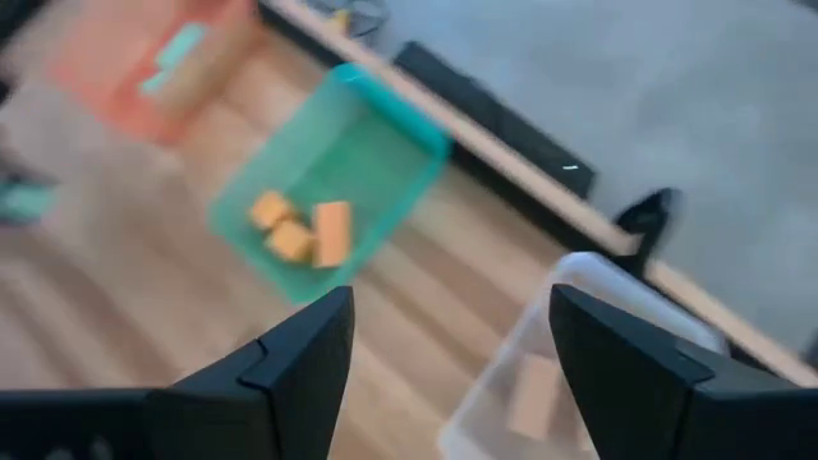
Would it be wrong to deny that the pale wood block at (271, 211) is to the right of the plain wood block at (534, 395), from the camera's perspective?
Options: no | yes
no
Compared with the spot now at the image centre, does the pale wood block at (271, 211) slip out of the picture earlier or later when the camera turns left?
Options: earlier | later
later
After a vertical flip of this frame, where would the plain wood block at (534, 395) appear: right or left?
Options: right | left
right
